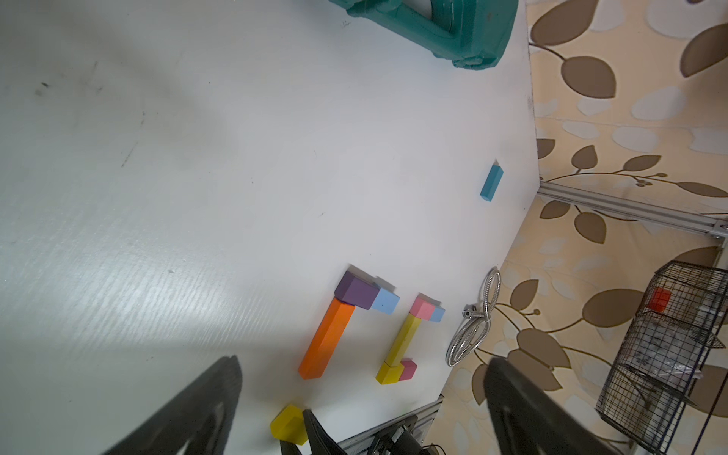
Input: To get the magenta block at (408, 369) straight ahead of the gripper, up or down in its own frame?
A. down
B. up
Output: A.
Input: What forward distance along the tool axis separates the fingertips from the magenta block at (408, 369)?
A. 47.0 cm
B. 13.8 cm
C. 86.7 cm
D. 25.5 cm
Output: D.
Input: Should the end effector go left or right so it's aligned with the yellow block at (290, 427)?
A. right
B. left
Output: B.
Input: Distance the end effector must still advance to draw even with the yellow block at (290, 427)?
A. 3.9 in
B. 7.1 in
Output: A.
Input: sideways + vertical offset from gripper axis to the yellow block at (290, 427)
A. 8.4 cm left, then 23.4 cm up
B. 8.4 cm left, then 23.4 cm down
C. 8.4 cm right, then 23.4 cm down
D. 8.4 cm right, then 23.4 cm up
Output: B.
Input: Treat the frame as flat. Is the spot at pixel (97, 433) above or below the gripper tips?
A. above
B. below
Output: B.
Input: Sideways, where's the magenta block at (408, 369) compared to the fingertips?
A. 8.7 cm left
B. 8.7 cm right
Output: B.
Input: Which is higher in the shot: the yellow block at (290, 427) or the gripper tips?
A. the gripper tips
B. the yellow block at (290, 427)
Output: A.
